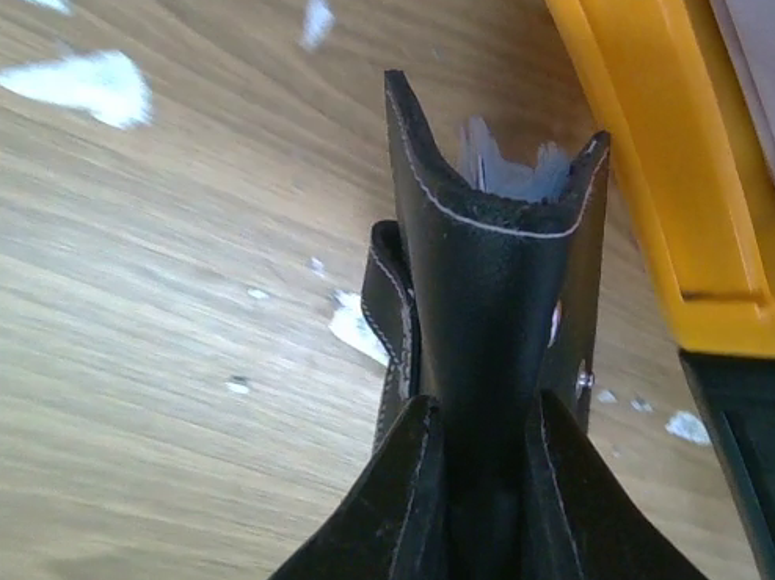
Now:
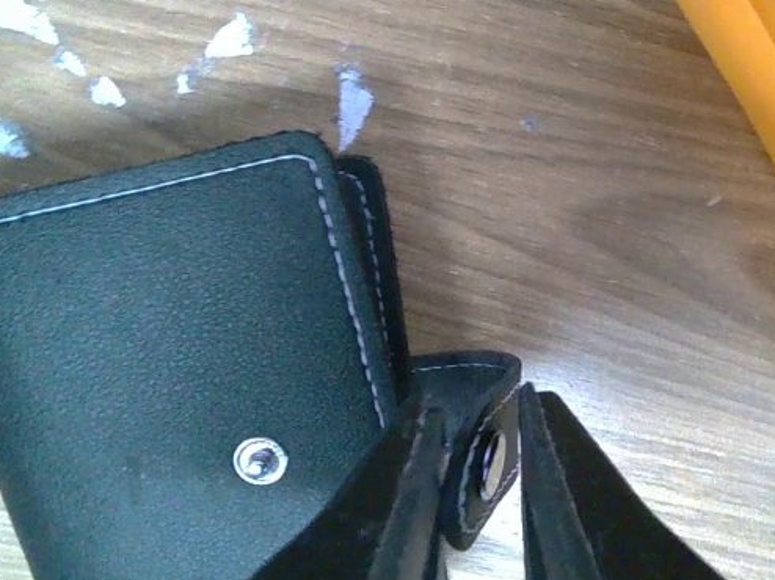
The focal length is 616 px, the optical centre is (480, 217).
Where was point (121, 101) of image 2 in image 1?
out of view
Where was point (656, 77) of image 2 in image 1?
[527, 37]
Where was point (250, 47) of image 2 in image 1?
out of view
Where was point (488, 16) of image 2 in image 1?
out of view
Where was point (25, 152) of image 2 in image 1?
[60, 6]
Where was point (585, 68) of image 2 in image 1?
[480, 22]
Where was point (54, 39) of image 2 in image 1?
out of view
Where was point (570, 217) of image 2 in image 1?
[456, 124]
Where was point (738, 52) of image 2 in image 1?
[564, 14]
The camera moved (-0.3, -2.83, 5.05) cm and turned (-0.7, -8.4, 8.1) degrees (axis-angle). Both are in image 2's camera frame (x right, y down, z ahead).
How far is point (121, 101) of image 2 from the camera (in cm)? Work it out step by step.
Same point in image 1: out of view, so can't triangulate
Depth ≈ 11.1 cm
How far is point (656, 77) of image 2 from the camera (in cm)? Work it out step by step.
Same point in image 1: (527, 37)
Lens distortion: small
Corrected for the turn = (527, 37) rotated by (0.7, 8.4, -8.1) degrees = (592, 14)
Parallax in x = 592 − 656 = -64 px
Pixels from centre = 592 − 480 = 112 px
Depth = (focal length × move right − pixels from centre × move ahead) / parallax = (616 × (-0.3) − 112 × 5.05) / (-64) = (-184.8 − 565.6) / (-64) = -750.4 / (-64) = 11.7 cm
